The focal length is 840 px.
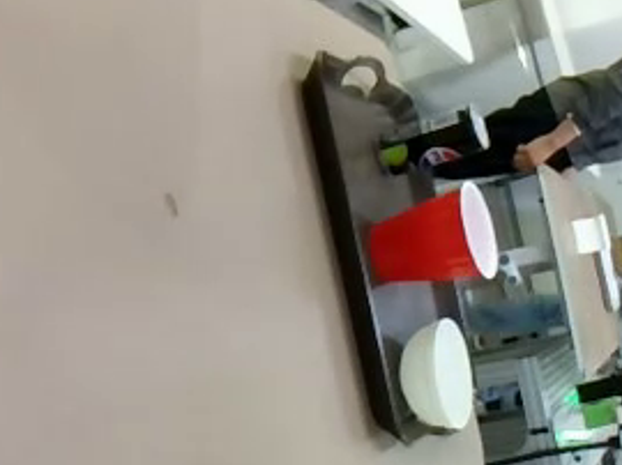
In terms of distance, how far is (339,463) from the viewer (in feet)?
2.231

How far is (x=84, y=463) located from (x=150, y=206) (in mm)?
181

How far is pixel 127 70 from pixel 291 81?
257 millimetres

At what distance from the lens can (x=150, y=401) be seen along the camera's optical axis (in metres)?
0.483

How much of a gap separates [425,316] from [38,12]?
597mm

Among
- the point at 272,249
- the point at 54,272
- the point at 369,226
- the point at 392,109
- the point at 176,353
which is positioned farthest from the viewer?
the point at 392,109

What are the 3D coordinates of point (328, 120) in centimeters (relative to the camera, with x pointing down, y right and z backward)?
(-10.4, 1.5, -77.4)

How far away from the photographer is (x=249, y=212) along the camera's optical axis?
2.123 ft

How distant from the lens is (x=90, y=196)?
48.2 centimetres

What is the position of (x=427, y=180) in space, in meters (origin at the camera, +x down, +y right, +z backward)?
(-0.064, 0.140, -1.007)

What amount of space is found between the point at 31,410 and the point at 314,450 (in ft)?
0.987

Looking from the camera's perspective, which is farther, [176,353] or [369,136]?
[369,136]

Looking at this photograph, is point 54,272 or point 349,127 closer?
point 54,272

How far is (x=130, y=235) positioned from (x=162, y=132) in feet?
0.305

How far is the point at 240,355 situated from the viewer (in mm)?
587

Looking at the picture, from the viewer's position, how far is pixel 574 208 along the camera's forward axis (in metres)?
2.290

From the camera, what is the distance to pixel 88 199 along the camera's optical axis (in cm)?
48.1

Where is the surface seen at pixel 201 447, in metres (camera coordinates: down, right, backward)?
(0.135, -0.071, -0.516)

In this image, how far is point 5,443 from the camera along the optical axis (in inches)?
14.84

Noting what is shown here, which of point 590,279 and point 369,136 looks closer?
point 369,136

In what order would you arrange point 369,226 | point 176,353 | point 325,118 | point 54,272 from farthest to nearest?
point 369,226 > point 325,118 > point 176,353 > point 54,272

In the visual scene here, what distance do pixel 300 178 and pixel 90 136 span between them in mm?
282

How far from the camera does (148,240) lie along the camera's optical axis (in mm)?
525
